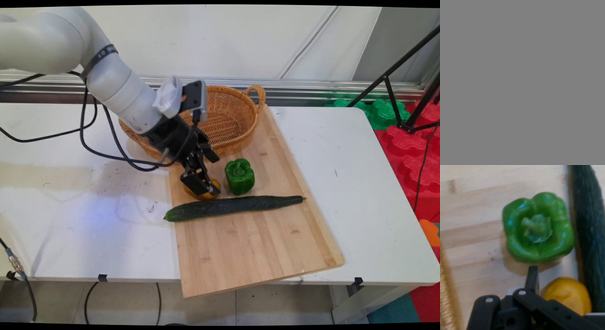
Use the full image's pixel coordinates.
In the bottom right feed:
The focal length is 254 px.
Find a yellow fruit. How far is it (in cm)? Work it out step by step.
Location: (567, 295)
Edge pixels: (548, 284), (590, 302)
Span in pixels = √((590 − 548)² + (302 − 284)²) = 46 px
Actual span ≈ 4.8 cm
Depth = focal length × actual span / span in pixels = 254 × 4.8 / 46 = 26.5 cm
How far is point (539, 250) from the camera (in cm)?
24.7
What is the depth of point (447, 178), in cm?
35.3
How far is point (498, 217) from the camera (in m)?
0.333
